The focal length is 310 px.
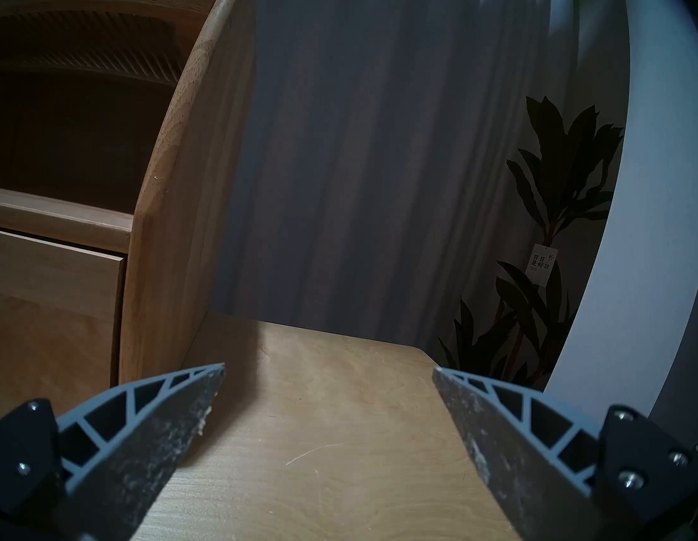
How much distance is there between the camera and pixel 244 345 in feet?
1.42

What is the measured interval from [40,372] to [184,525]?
0.14 metres

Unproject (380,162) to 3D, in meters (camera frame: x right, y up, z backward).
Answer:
(0.110, 0.377, -1.076)

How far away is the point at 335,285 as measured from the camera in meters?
1.12

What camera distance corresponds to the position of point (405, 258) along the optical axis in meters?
1.16

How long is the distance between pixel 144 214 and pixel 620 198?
29.11 inches

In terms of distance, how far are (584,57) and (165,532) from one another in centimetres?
205.2

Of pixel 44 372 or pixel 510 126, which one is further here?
pixel 510 126

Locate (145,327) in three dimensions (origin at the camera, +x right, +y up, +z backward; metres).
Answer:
(-0.122, -0.034, -0.170)

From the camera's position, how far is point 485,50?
1089mm

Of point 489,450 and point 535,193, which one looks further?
point 535,193

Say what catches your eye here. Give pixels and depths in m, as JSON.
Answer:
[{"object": "cabinet", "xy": [174, 190], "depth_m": 0.177}]

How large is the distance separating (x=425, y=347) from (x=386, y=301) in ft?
0.88

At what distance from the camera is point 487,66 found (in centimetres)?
110.2

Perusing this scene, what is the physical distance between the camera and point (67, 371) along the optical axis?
16.0 centimetres

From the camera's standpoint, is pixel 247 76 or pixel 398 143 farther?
pixel 398 143

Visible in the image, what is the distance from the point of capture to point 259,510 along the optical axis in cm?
19.3

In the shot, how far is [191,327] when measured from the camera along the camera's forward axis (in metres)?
0.34
